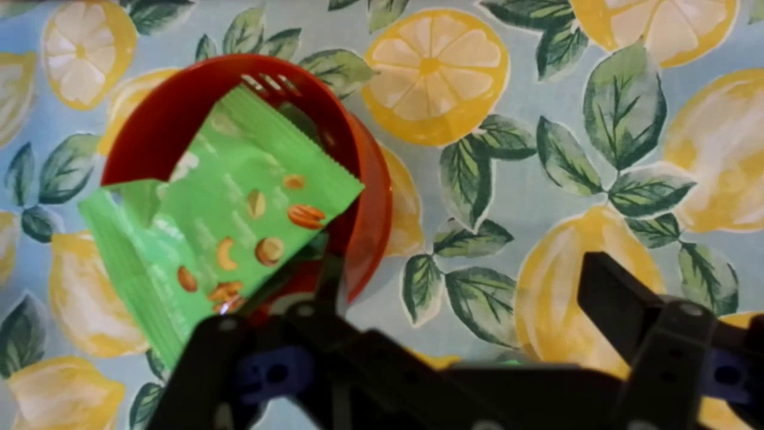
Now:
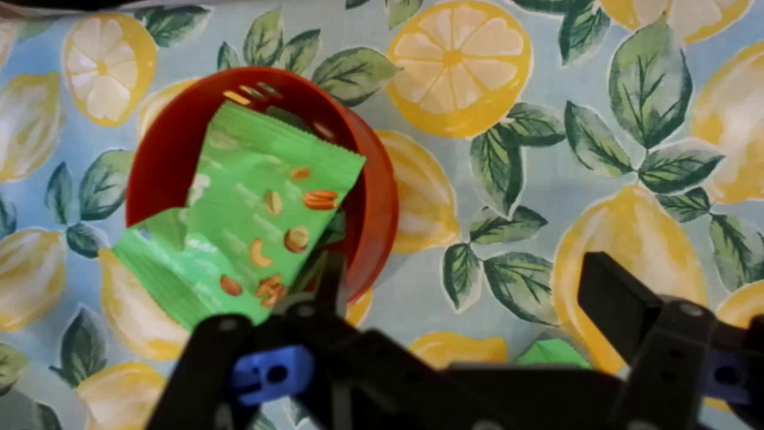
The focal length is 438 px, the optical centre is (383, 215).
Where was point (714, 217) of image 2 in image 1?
[683, 245]
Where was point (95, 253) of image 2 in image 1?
[48, 238]
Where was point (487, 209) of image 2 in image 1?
[453, 220]
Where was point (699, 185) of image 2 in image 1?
[670, 211]
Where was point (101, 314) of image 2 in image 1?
[46, 303]
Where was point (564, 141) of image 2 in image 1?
[535, 156]
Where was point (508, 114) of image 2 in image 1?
[481, 125]
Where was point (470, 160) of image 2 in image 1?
[439, 170]
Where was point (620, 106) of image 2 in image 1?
[593, 125]
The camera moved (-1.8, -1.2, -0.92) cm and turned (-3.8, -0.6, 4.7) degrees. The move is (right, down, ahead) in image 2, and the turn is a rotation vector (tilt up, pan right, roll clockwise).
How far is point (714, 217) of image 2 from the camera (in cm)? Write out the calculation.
Same point in image 1: (683, 245)
Lens distortion: small
With the camera's turn undone = (683, 245) rotated by (3.8, 0.6, -4.7) degrees = (690, 191)
Parallax in y = 191 − 217 = -26 px
Pixels from centre = 191 − 215 = -24 px
Depth = (focal length × move down − pixels from centre × move ahead) / parallax = (438 × (-1.2) − (-24) × (-0.92)) / (-26) = (-525.6 − 22.08) / (-26) = -547.68 / (-26) = 21.1 cm
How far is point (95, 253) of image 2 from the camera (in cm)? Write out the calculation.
Same point in image 1: (48, 238)
Lens distortion: small
With the camera's turn undone = (48, 238) rotated by (3.8, 0.6, -4.7) degrees = (58, 236)
Parallax in x = 58 − 95 = -37 px
Pixels from centre = 58 − 383 = -325 px
Depth = (focal length × move right − pixels from centre × move ahead) / parallax = (438 × (-1.8) − (-325) × (-0.92)) / (-37) = (-788.4 − 299) / (-37) = -1087.4 / (-37) = 29.4 cm
